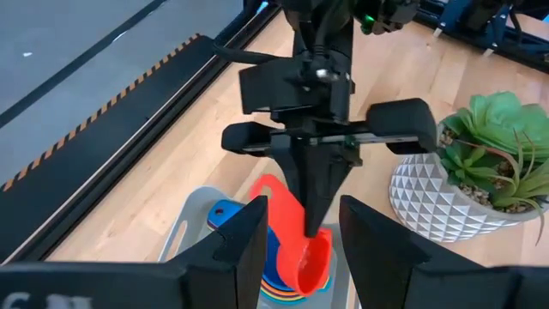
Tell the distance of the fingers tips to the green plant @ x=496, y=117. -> Around 0.283 m
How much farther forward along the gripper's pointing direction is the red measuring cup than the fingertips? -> Around 0.113 m
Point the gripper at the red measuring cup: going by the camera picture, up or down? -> Down
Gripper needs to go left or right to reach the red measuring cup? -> Right
